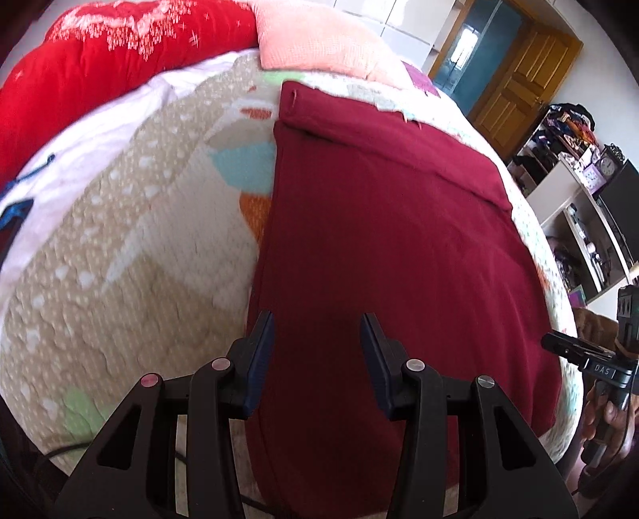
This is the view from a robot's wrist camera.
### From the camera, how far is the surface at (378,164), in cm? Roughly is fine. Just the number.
24

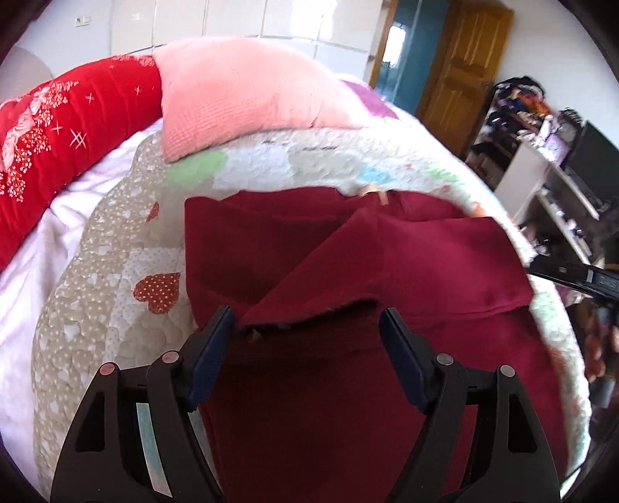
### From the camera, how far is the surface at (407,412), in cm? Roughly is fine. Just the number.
12

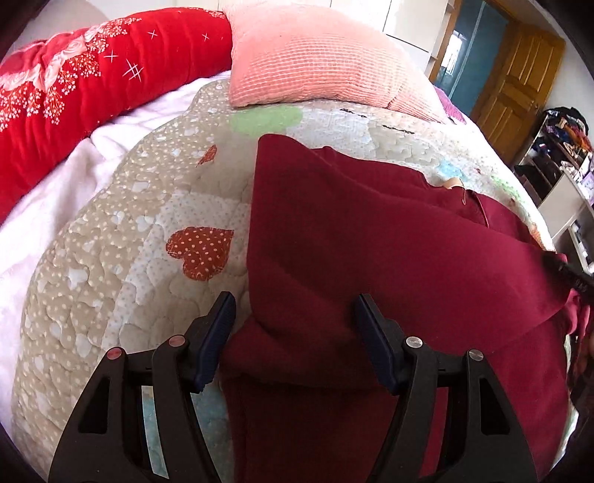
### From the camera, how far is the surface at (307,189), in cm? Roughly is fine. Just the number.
14

